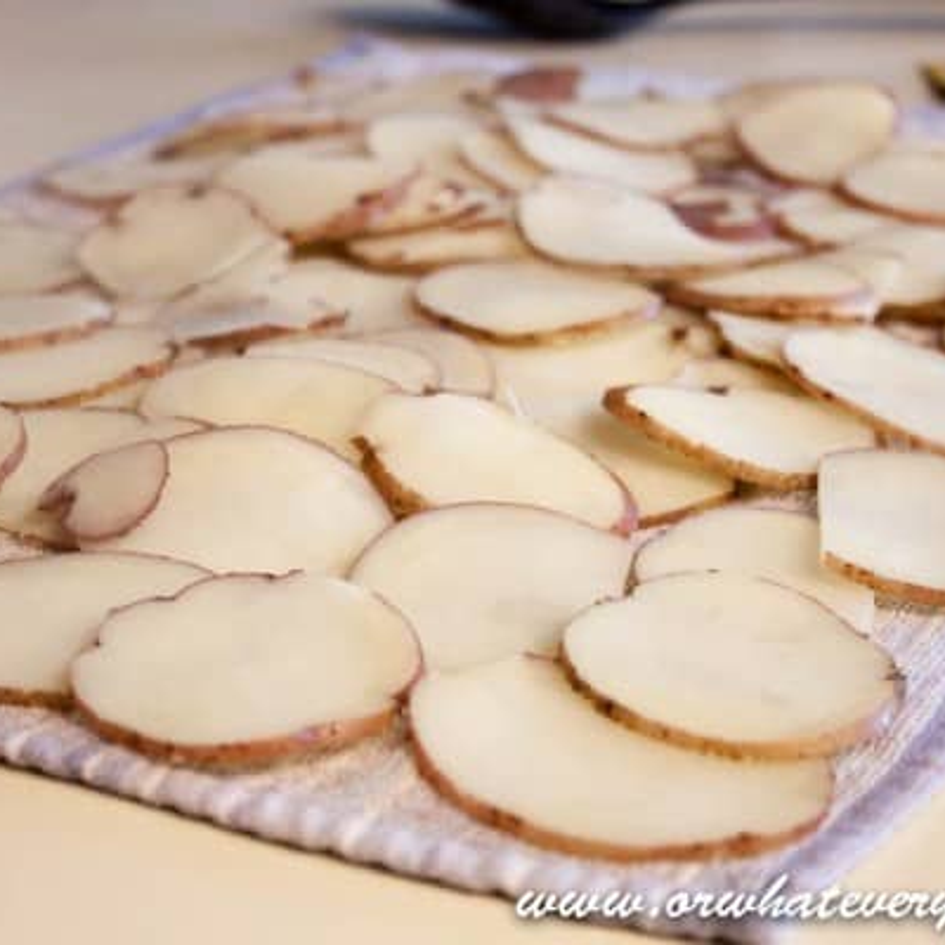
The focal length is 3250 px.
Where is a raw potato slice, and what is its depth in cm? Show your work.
Position in the image: (596, 771)
Opposite edges: (412, 724), (813, 828)
Size in the image = sqrt((813 - 412)^2 + (828 - 724)^2) = 414 px
Real size ≈ 7.0 cm
Depth = focal length * real size / size in the image = 3250 * 7.0 / 414 = 55.0 cm
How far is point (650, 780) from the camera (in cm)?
54.7
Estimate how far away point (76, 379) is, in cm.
72.0
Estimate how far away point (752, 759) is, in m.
0.554
